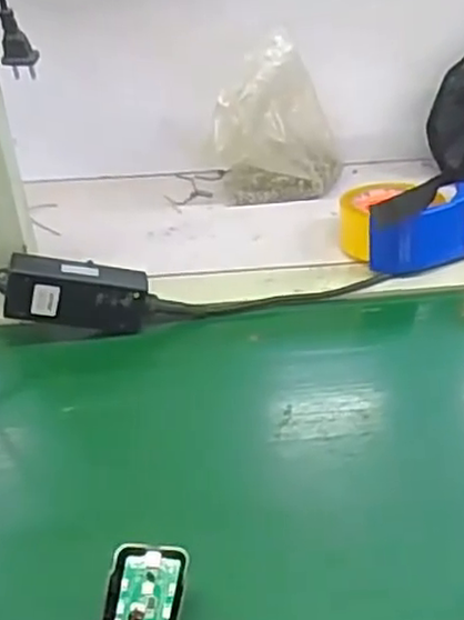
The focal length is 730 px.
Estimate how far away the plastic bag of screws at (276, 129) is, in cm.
81.0
